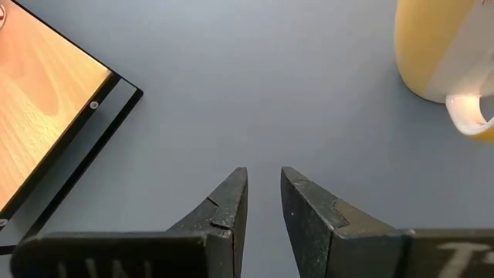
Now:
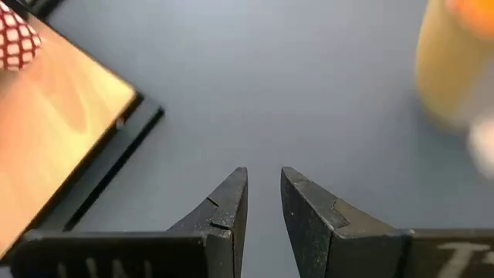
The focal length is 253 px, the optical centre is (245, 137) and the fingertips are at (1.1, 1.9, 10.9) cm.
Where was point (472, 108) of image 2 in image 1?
[448, 80]
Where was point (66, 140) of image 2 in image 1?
[36, 122]
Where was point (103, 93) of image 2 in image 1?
[76, 73]
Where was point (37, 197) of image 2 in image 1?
[5, 187]
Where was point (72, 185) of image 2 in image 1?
[45, 172]
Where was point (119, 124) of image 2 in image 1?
[93, 105]
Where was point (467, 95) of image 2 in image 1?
[443, 66]
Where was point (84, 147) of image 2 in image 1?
[57, 130]
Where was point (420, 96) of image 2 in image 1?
[398, 73]
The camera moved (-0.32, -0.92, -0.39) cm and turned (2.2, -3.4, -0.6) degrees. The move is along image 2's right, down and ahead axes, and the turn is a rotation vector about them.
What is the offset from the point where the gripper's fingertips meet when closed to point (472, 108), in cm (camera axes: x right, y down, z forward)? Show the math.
In image 1: (448, 80)
Lens distortion: small
Without the rotation = (448, 80) rotated by (-2.2, 3.4, 0.6) degrees = (473, 90)
Disparity in y = 90 − 108 = -18 px
Pixels from centre = 90 − 137 = -47 px
Depth = (focal length × move down − pixels from centre × move ahead) / disparity = (253 × (-0.92) − (-47) × (-0.39)) / (-18) = (-232.76 − 18.33) / (-18) = -251.09 / (-18) = 13.9 cm
Right of the camera ≈ 12.7 cm
Down from the camera ≈ -1.6 cm
Offset = (right, down, depth) − fingertips = (12.7, -1.6, 13.9) − (1.1, 1.9, 10.9) = (11.6, -3.5, 3.0) cm
Between the fingers? no
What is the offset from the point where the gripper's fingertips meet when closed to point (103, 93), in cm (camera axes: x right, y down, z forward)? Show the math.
In image 1: (76, 73)
Lens distortion: small
Without the rotation = (76, 73) rotated by (-2.2, 3.4, 0.6) degrees = (99, 84)
Disparity in y = 84 − 93 = -9 px, too small to triangulate
Depth by eye ≈ 28.4 cm
Right of the camera ≈ -16.1 cm
Down from the camera ≈ -5.1 cm
Offset = (right, down, depth) − fingertips = (-16.1, -5.1, 28.4) − (1.1, 1.9, 10.9) = (-17.2, -7.0, 17.5) cm
Between the fingers? no
